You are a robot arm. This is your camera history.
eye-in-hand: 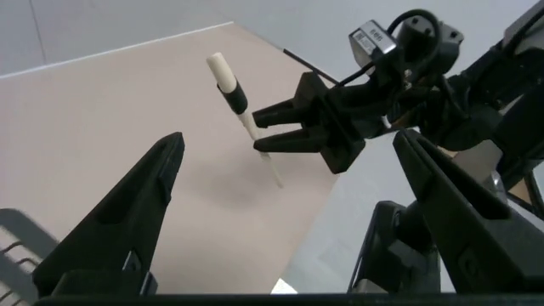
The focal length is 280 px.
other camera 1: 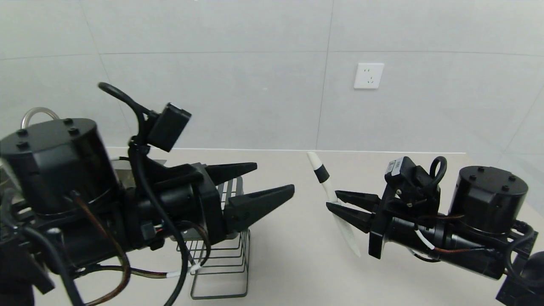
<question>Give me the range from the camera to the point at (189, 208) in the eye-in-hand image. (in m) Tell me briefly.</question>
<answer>0.453 metres from the camera.</answer>
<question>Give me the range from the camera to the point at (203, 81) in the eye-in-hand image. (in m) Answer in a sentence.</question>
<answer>It's roughly 0.725 metres from the lens.</answer>
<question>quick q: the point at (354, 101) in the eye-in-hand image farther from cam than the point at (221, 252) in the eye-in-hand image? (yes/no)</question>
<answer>No</answer>
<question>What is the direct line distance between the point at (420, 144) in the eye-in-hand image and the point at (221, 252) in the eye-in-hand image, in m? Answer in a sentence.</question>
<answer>It's about 0.371 metres.</answer>
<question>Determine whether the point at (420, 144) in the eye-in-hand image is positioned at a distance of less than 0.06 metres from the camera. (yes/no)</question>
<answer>No</answer>
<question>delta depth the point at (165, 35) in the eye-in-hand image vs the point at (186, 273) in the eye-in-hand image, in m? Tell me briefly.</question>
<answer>Roughly 0.432 metres farther from the camera.</answer>
